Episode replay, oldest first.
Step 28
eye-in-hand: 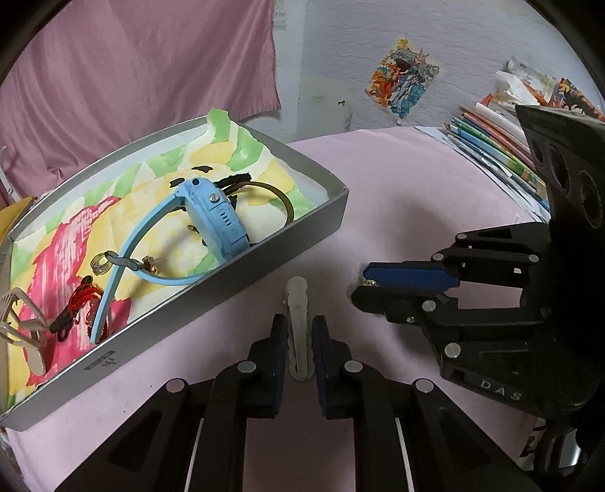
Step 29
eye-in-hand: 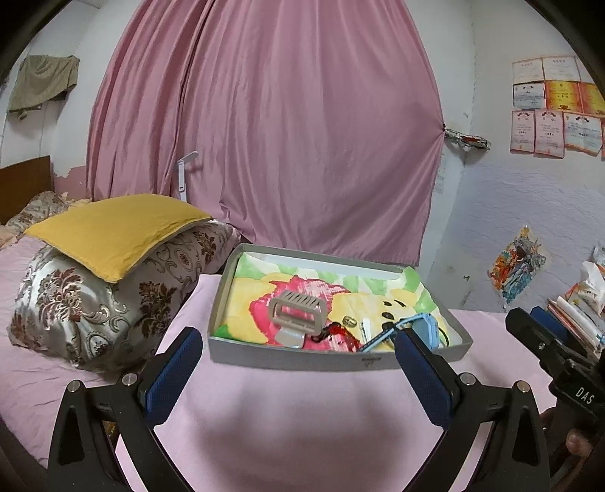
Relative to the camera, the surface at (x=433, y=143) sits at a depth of 114.4 cm.
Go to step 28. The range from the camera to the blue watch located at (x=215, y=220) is 10.7 cm.
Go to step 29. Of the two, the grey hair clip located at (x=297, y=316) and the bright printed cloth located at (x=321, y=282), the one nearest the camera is the grey hair clip.
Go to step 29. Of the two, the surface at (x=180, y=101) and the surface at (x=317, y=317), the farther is the surface at (x=180, y=101).
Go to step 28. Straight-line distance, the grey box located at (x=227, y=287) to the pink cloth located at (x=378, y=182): 18.8 cm.
